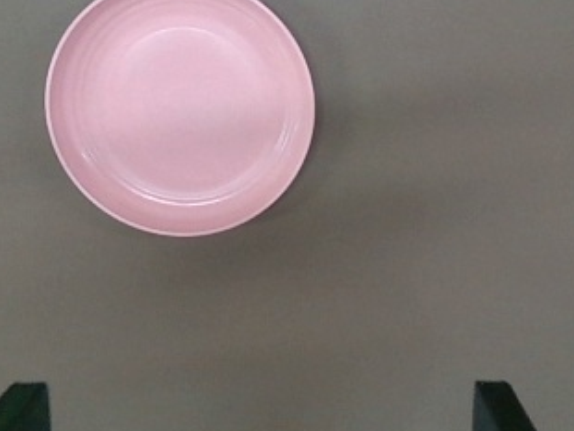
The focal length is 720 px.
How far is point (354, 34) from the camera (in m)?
0.548
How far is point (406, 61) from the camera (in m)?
0.554
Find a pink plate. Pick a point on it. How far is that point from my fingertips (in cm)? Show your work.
Where the fingertips would meet: pixel (264, 397), depth ≈ 16.4 cm
Pink plate: pixel (178, 102), depth ≈ 55.2 cm
Ahead = object depth - fingertip depth = 55.2 - 16.4 = 38.8 cm
Right of the fingertips ≈ -9.0 cm
Down from the fingertips ≈ -8.0 cm
Distance = sqrt(ahead^2 + right^2 + down^2) = sqrt(38.8^2 + (-9.0)^2 + (-8.0)^2) = 40.6 cm
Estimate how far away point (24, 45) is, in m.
0.541
